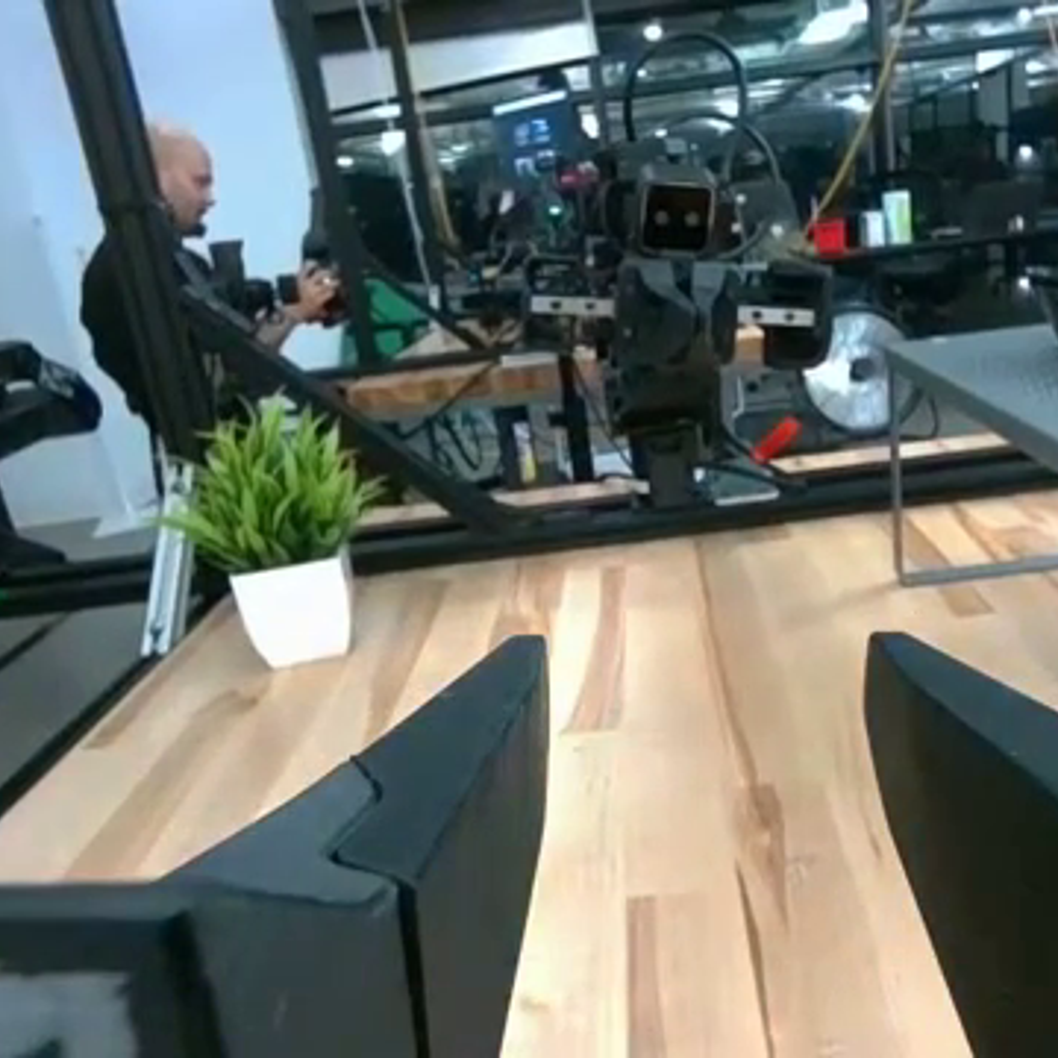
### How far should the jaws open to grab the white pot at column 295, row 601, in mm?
66 mm.

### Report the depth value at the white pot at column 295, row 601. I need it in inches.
23.4 in.

